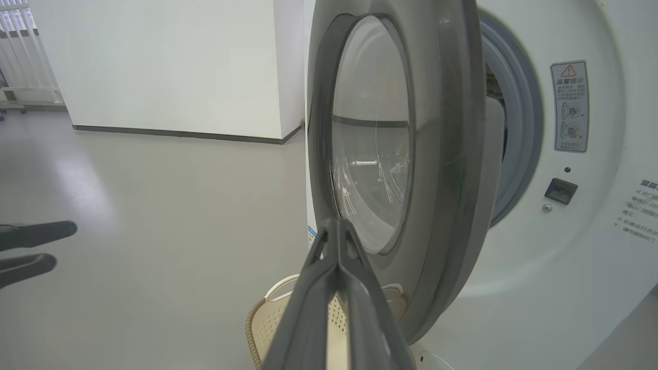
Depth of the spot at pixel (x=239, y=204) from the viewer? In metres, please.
1.020
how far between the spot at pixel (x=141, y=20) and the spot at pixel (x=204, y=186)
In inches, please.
42.9
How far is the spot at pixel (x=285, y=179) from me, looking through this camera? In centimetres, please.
124.5
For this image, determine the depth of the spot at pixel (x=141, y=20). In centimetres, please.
138.1
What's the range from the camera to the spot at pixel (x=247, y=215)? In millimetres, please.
959
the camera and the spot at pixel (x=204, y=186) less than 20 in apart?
no
